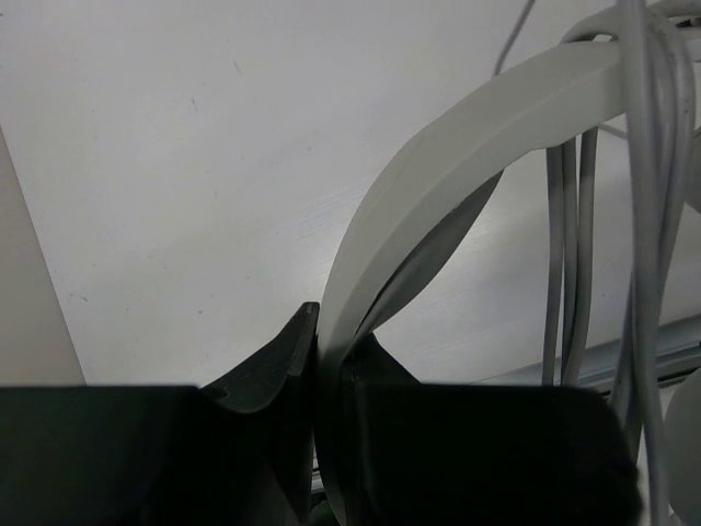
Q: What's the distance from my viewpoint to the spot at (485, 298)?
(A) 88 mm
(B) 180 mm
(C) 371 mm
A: (C) 371 mm
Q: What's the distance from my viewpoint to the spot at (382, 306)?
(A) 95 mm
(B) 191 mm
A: (A) 95 mm
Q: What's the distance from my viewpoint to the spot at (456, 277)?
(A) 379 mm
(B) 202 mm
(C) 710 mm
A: (A) 379 mm
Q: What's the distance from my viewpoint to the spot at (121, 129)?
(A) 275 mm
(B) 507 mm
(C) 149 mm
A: (B) 507 mm
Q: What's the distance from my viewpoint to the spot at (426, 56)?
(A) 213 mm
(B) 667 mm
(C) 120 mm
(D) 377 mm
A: (D) 377 mm
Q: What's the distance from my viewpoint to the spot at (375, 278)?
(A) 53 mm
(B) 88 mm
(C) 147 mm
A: (B) 88 mm
